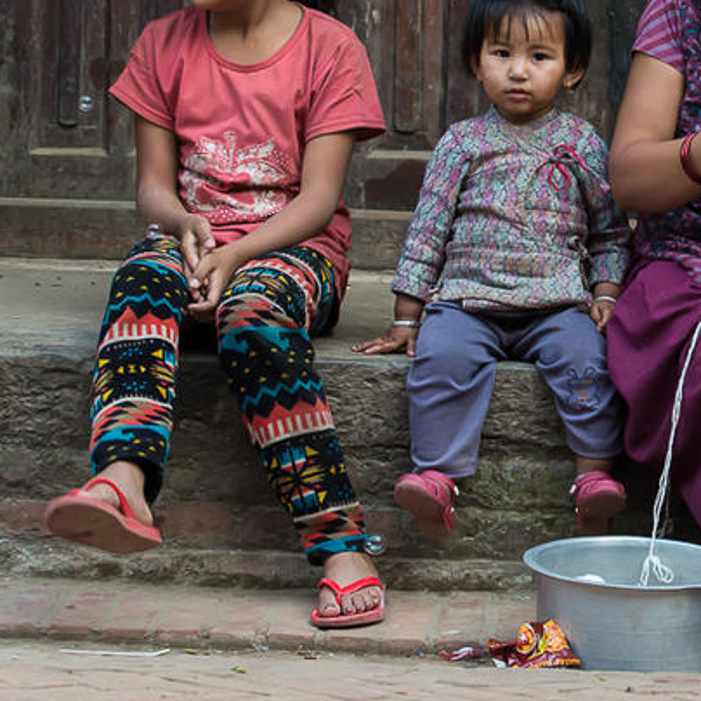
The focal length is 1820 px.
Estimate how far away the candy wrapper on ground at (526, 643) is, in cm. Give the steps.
Endpoints: (438, 656), (578, 656)
Physical size ≈ 24.7 cm
Apparent size = 578 - 438 = 140 px
Distance = focal length × physical size / apparent size = 1820 × 24.7 / 140 = 321.1 cm
